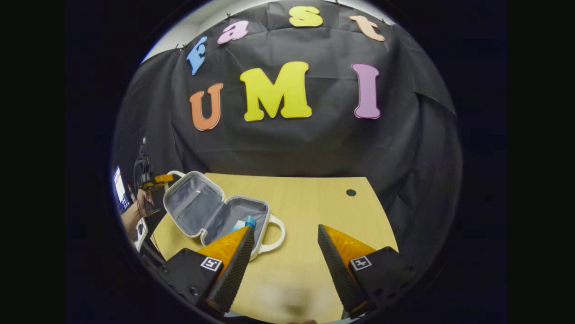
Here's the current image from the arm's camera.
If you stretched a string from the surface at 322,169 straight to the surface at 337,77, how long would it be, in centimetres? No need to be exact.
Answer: 58 centimetres
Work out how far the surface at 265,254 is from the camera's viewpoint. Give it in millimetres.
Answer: 412 millimetres
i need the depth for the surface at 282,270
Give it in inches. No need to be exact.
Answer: 14 inches
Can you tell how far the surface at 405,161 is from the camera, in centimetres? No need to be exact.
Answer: 74 centimetres
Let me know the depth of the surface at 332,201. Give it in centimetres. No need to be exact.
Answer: 66 centimetres
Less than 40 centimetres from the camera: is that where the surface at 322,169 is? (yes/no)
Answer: no
